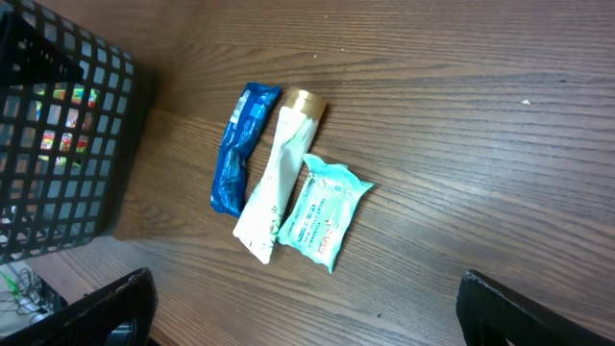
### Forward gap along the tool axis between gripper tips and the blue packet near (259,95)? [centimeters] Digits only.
34.7

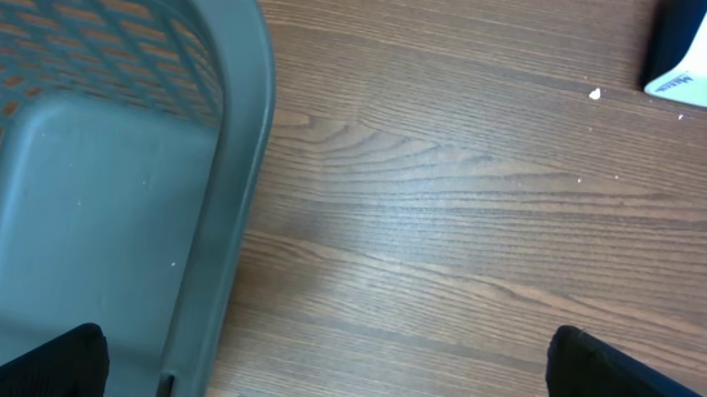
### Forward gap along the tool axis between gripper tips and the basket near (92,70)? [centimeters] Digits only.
25.5

